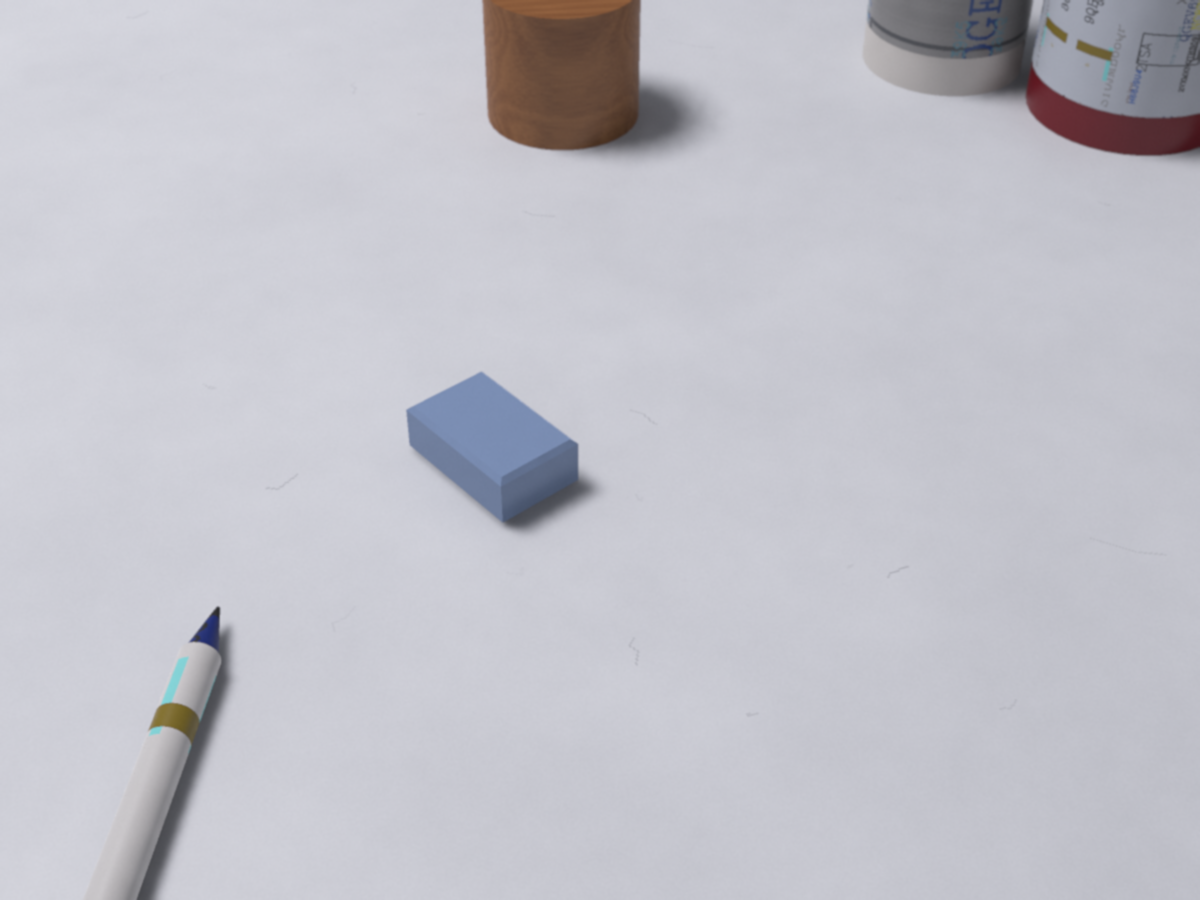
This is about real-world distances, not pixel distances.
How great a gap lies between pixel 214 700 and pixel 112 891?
0.195 feet

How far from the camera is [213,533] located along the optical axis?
41.6cm

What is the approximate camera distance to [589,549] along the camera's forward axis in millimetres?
412

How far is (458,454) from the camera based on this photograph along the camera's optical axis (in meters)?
0.419

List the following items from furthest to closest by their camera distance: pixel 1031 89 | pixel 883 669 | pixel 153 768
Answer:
pixel 1031 89 > pixel 883 669 > pixel 153 768

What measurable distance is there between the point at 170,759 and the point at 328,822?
3.7 centimetres

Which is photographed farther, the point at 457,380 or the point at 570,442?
the point at 457,380

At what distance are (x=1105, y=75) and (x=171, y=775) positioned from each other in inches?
15.15

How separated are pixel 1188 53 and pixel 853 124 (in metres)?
0.114

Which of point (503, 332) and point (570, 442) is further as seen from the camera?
point (503, 332)

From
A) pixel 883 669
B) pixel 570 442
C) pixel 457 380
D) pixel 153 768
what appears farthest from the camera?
pixel 457 380

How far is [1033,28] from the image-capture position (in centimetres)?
63.7

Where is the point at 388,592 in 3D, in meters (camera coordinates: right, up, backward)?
(-0.052, -0.035, -0.400)

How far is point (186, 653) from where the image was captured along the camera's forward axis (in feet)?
1.217

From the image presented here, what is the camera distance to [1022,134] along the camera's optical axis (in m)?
0.573

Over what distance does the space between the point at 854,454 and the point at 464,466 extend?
106 mm

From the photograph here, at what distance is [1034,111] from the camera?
582 millimetres

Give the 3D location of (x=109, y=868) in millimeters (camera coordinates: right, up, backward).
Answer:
(-99, -84, -326)

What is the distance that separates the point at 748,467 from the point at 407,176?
18.4 centimetres

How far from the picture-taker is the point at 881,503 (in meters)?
0.425

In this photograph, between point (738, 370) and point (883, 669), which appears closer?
point (883, 669)

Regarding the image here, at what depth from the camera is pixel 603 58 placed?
0.545 metres

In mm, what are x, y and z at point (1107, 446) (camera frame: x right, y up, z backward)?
(139, 1, -443)
